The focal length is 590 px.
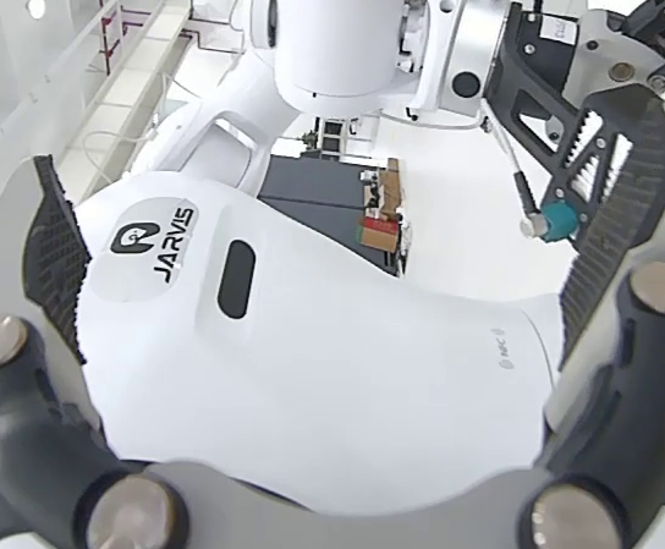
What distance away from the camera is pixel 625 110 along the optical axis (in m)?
0.204

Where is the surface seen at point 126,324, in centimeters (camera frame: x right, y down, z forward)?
(-13.3, 3.1, 39.3)

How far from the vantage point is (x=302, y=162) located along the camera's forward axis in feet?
16.186

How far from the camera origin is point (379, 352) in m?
0.467

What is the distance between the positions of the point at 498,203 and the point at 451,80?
3154 millimetres

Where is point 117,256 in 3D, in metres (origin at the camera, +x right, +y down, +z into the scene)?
(-0.149, -0.012, 0.414)

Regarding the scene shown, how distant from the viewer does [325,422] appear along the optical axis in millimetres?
425

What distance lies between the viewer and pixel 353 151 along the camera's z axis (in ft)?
17.069

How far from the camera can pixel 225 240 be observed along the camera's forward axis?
448mm

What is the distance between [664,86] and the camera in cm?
27.2

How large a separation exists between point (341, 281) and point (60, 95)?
6023 mm

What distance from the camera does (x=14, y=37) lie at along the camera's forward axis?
4799mm

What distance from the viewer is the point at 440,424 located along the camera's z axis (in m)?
0.452

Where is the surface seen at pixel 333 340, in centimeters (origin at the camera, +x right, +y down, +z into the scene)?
(-0.5, 4.8, 45.5)

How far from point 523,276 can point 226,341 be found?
2678mm

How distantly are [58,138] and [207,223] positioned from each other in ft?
19.614
